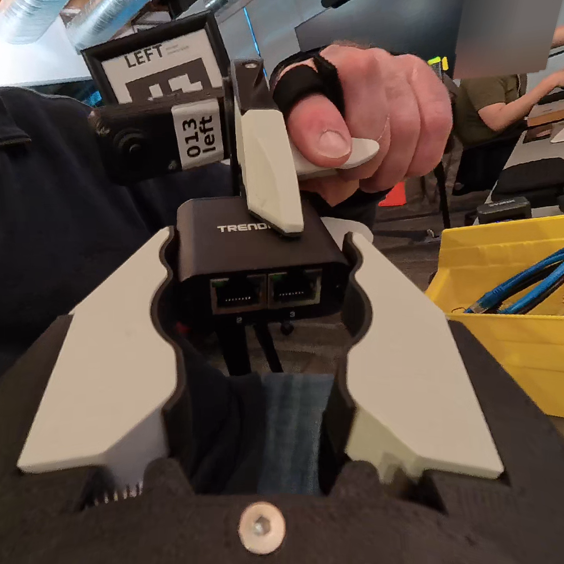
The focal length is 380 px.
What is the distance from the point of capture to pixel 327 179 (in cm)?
20.3

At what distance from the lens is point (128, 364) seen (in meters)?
0.077

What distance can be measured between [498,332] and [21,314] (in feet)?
1.178

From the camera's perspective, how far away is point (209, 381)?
1.289 ft

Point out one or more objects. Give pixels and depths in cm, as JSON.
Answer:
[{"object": "small black switch", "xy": [249, 247], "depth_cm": 11.5}, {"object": "yellow bin", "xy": [541, 355], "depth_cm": 29.8}]

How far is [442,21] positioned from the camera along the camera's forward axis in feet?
9.961

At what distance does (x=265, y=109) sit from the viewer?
14.4cm

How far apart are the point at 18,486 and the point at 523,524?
7.5 centimetres

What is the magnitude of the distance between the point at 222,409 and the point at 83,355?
1.077ft

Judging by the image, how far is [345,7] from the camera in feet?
10.917

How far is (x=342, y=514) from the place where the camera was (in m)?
0.053

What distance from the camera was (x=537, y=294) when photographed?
32.3 cm

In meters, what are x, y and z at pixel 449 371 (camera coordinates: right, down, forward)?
(0.034, 0.018, 0.080)

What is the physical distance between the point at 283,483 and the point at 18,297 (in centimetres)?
27.7

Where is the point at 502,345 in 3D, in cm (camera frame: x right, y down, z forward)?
(17.1, 4.9, 30.9)
